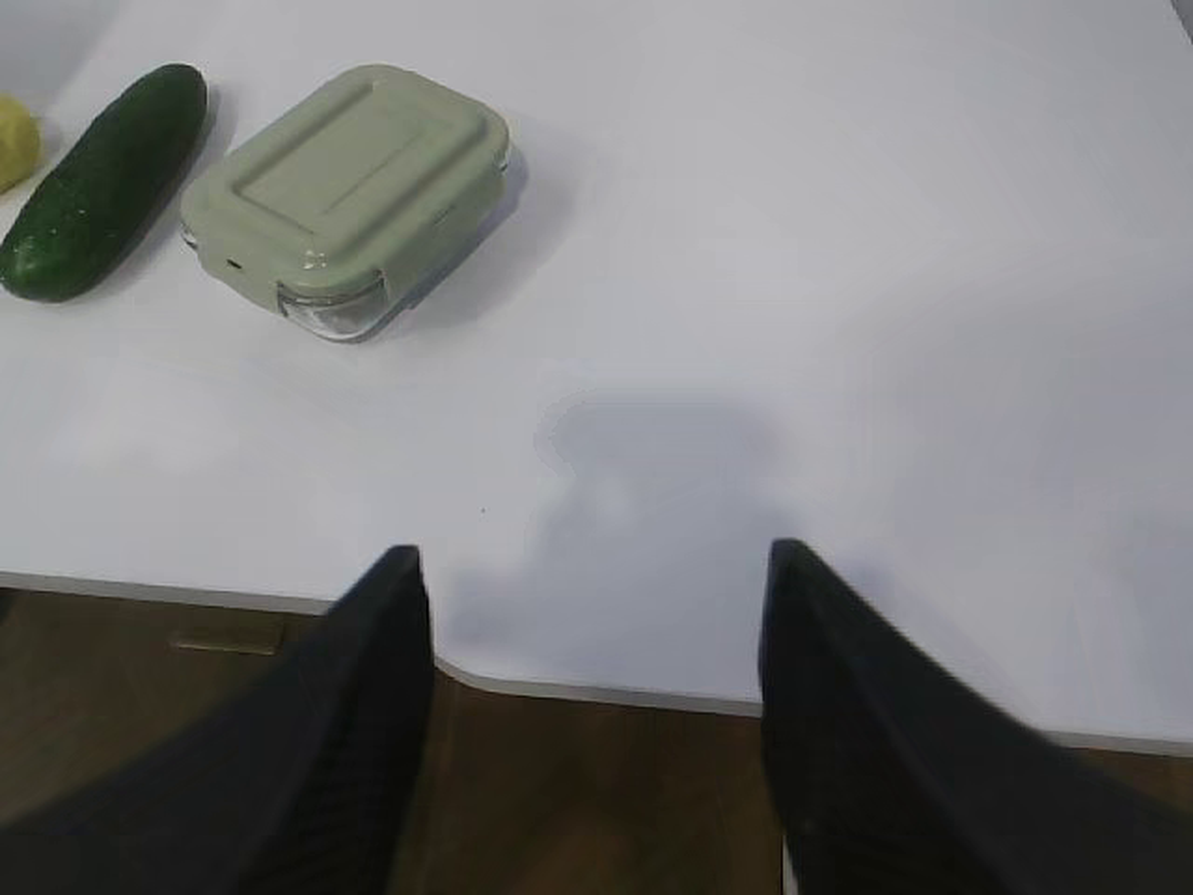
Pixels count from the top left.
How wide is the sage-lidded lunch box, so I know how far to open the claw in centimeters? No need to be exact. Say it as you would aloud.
Fourteen centimetres.
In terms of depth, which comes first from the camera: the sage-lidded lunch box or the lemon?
The sage-lidded lunch box.
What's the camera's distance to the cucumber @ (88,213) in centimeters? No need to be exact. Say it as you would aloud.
Forty-one centimetres.
